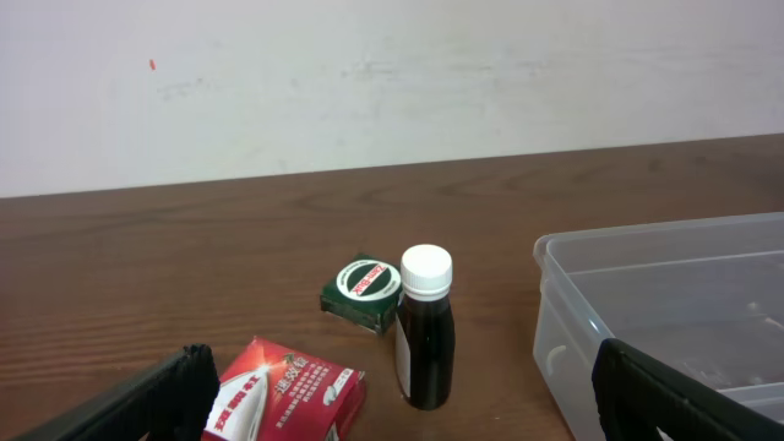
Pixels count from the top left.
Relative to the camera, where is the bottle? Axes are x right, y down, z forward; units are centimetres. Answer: [1.7, 5.8, 23.4]
